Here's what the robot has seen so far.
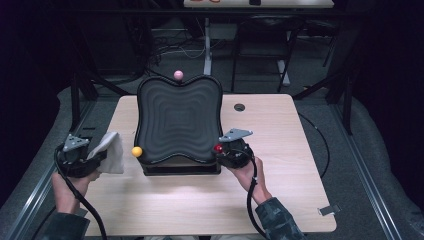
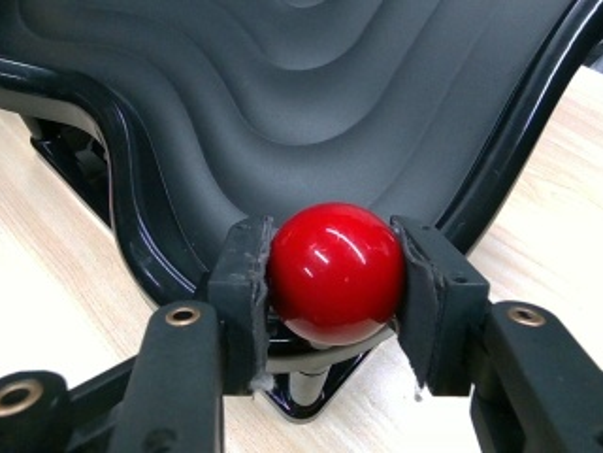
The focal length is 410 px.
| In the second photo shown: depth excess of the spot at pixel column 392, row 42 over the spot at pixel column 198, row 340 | 97 millimeters. |
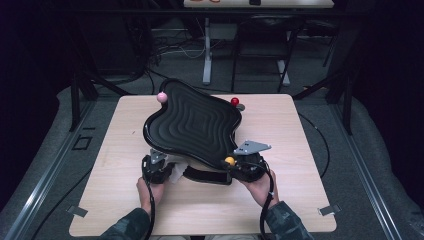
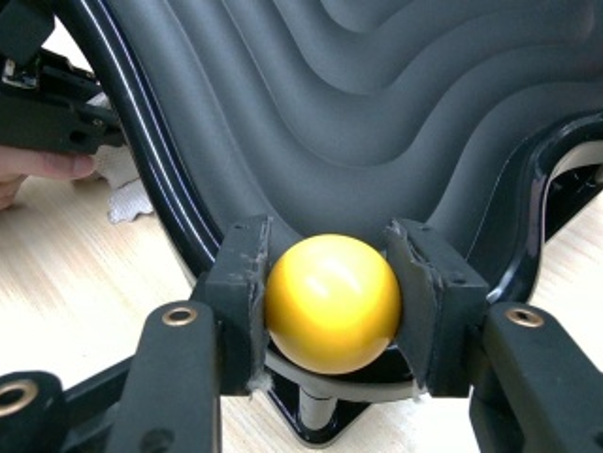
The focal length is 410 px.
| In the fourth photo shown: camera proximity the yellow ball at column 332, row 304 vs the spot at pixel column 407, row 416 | The yellow ball at column 332, row 304. |
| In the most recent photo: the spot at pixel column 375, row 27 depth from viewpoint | 184 millimeters. |
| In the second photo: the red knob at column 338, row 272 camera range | 83 millimeters. |
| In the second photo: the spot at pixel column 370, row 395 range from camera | 210 millimeters. |
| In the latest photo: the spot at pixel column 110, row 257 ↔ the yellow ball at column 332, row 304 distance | 215 millimeters. |
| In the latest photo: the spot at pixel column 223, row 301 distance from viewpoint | 75 millimeters. |
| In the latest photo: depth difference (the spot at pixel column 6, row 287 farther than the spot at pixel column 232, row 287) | 171 millimeters. |
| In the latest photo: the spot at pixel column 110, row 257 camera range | 259 millimeters. |
